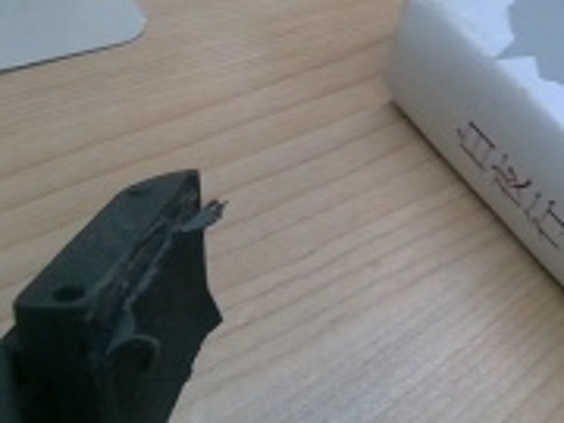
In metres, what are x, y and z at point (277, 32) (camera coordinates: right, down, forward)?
(-0.001, -0.057, 0.217)

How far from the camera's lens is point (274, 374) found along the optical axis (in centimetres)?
15.1

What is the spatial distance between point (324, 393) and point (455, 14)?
9.6 centimetres

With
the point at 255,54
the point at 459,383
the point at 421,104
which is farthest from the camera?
the point at 255,54

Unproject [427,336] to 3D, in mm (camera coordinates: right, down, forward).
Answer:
(34, 29, 158)

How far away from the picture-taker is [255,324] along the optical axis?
0.158 meters

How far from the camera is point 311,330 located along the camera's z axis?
0.158 meters

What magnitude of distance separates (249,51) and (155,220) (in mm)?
136

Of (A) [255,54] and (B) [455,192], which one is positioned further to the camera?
(A) [255,54]

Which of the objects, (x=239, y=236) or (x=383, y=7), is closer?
(x=239, y=236)

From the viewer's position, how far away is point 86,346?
0.228ft

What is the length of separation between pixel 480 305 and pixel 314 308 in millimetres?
41

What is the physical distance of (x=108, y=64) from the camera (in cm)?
20.4

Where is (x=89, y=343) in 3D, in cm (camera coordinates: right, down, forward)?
(-1.8, 1.3, 6.9)

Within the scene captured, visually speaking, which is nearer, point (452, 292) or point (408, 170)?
point (452, 292)

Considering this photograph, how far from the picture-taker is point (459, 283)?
0.166 m

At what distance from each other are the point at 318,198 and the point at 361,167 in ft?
0.055

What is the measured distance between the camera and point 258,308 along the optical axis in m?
0.160

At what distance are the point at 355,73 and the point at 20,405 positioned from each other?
0.157 m

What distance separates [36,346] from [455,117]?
4.97 inches

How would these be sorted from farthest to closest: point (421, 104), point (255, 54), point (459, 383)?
point (255, 54)
point (421, 104)
point (459, 383)

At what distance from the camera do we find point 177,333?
8.8cm

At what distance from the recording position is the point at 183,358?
0.297 feet
